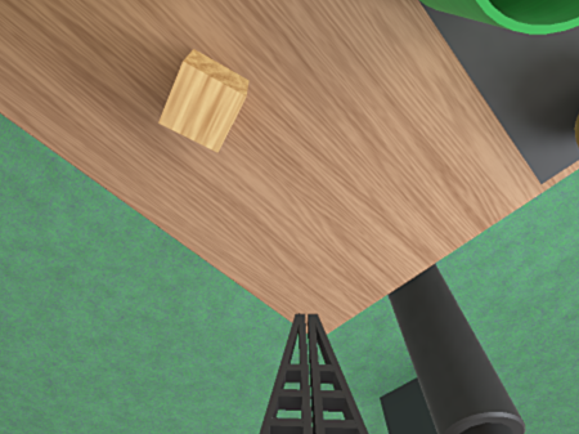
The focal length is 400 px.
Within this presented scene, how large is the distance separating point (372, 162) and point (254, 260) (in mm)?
120

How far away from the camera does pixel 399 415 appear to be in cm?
154.4

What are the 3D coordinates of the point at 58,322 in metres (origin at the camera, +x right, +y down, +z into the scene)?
(-0.822, 0.375, 1.375)

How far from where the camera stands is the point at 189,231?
1.016 feet

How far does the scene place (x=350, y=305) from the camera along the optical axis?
1.172 feet

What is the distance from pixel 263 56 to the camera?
0.249 metres

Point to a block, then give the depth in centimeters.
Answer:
(203,101), 22.4 centimeters

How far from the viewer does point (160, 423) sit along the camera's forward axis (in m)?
1.709

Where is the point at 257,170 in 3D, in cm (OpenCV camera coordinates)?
(-2.3, -3.2, 28.7)

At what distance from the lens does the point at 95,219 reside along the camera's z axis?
1.169m

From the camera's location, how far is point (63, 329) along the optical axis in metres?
1.392

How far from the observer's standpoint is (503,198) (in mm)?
308

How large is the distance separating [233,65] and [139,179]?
4.10 inches
